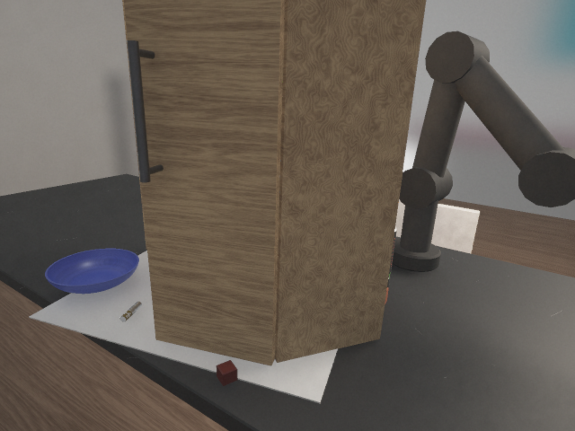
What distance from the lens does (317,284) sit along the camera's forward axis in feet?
1.55

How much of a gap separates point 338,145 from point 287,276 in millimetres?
168

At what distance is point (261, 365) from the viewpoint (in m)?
0.48

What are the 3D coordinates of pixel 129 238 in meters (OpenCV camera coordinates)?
(-0.377, 0.055, 0.878)

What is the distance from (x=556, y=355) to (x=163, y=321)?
559 mm

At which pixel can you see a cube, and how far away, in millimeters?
(226, 373), 443 millimeters

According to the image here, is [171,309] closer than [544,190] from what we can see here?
Yes

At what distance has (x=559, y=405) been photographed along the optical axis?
43.9 cm

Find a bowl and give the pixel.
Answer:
[92,270]

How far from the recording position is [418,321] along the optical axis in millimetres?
593

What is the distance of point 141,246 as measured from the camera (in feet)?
2.74

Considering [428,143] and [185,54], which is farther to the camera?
[428,143]

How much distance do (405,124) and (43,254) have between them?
0.77 m

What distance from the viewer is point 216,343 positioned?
492 millimetres

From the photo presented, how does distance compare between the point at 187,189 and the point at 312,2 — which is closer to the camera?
the point at 312,2

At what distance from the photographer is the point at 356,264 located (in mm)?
484

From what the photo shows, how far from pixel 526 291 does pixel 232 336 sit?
573 mm

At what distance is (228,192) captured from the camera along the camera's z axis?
420 mm

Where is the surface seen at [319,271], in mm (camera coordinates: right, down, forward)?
(41, 71, 467)
